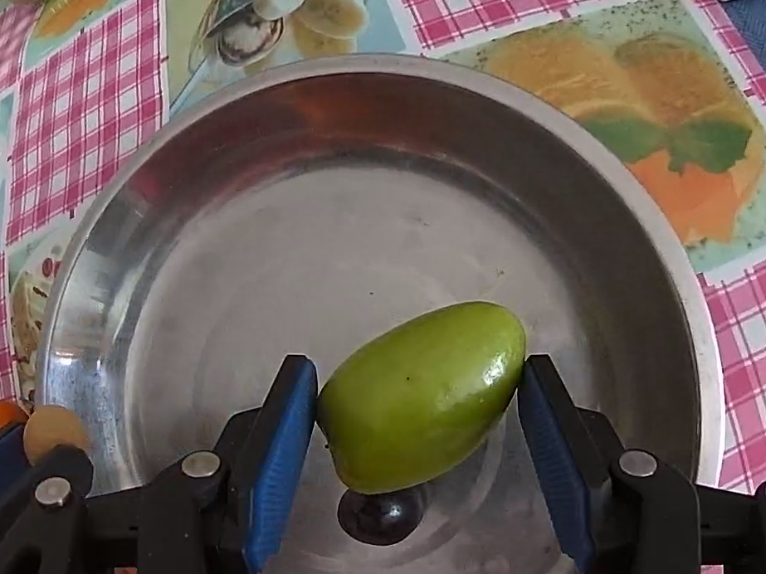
Between the bowl and the dark plum, which is at greater depth? Reply in plain English. The bowl is farther.
Please estimate the real-world length of the green mango-shaped fruit, taking its longest visible dimension. Round it. Reply in plain English. I make the green mango-shaped fruit about 5 centimeters.
What is the distance between the camera and the green mango-shaped fruit? Round it. Reply in plain English. Somewhere near 11 centimeters.
